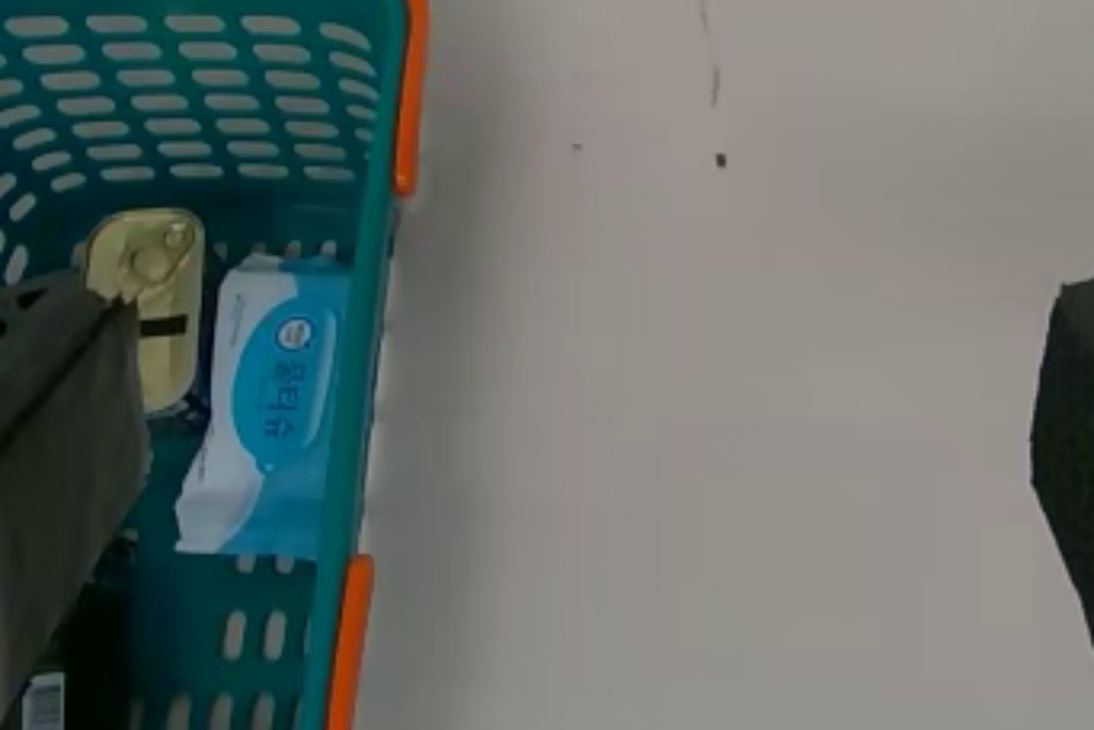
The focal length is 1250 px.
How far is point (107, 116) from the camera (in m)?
0.590
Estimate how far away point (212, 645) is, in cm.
55.1
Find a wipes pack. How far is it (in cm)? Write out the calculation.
Position in the image: (251, 497)
Endpoints: (244, 551), (278, 262)
Size in the image = √((278 − 244)² + (551 − 262)²) = 291 px
True size ≈ 13.1 cm
Depth = focal length × true size ÷ size in the image = 1250 × 13.1 ÷ 291 = 56.3 cm
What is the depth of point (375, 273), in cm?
42.4
